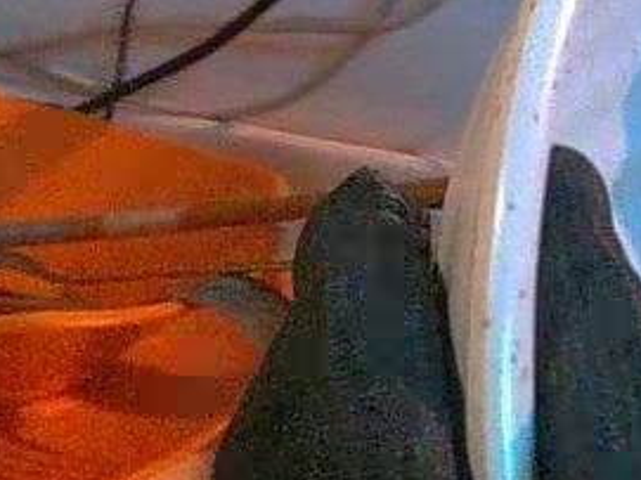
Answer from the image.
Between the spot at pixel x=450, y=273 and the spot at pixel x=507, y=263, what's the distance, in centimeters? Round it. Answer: It's about 1 cm.
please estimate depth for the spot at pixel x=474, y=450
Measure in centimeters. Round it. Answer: Its depth is about 7 cm.
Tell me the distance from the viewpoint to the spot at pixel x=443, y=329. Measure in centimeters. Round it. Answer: Roughly 7 cm.
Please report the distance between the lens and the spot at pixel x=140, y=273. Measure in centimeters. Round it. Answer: I'd estimate 30 cm.
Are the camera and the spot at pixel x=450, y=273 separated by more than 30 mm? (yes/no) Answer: Yes.
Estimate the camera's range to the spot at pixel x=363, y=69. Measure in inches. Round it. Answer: Its depth is about 20 in.
